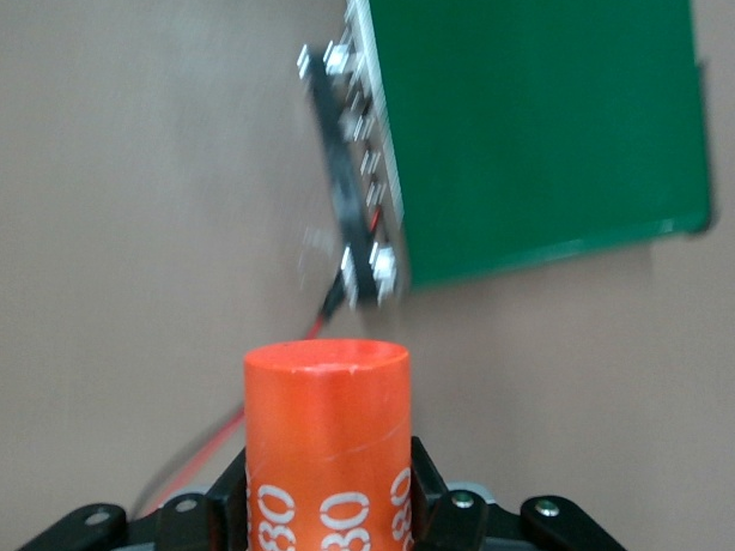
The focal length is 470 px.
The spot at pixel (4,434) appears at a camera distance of 24.7 centimetres.
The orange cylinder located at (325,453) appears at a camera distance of 10.6 centimetres.
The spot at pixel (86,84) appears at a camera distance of 24.2 centimetres.
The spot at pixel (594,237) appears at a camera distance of 21.6 centimetres.
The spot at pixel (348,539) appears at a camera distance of 10.6 centimetres.
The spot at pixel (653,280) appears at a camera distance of 29.5 centimetres.
